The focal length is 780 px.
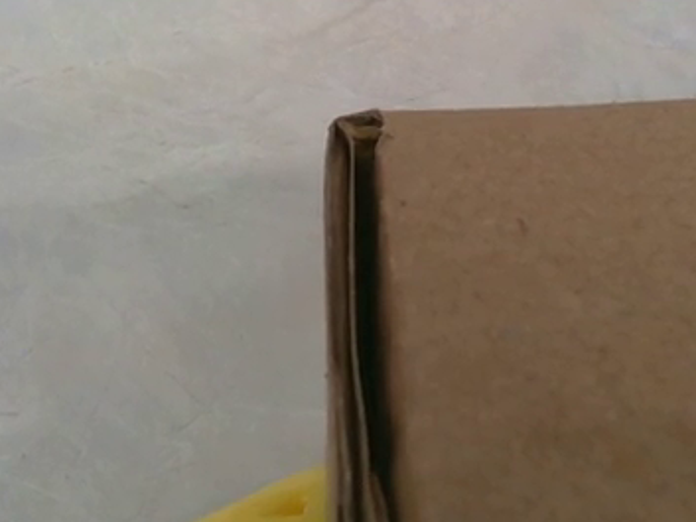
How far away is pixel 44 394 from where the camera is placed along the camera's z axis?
221 millimetres

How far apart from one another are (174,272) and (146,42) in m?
0.11

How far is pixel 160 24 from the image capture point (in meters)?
0.31

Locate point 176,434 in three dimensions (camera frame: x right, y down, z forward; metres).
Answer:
(-0.046, 0.047, 0.214)

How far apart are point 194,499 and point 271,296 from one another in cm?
6.3

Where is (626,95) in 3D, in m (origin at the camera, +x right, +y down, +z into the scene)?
(0.105, -0.063, 0.285)

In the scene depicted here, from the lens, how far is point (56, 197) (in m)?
0.26

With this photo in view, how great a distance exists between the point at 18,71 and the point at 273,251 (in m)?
0.13

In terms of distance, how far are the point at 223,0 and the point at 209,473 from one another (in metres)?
0.20

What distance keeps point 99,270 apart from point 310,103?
9.6 centimetres

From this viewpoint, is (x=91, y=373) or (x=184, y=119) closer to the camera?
(x=91, y=373)

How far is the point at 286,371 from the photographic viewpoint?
22.4 cm

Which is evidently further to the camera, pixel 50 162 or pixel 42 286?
pixel 50 162

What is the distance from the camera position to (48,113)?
0.919 ft

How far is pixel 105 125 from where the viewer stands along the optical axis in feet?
0.91

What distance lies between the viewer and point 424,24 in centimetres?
30.6

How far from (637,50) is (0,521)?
27.0cm

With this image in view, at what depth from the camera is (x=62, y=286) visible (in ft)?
0.79

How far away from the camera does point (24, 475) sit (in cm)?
20.8

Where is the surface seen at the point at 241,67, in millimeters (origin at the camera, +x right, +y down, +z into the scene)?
(-40, -73, 292)
